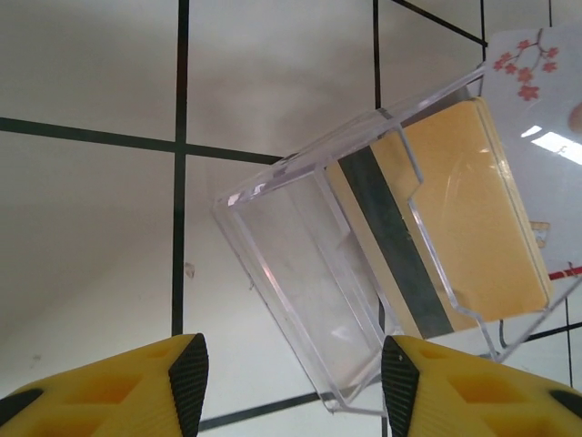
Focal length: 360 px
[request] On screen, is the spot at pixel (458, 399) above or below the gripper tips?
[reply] below
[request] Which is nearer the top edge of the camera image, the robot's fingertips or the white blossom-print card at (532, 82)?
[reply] the white blossom-print card at (532, 82)
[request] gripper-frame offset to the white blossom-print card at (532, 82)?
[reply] 8.4 cm right, then 6.0 cm up, then 6.6 cm forward
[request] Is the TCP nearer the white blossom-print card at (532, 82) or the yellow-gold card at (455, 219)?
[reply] yellow-gold card
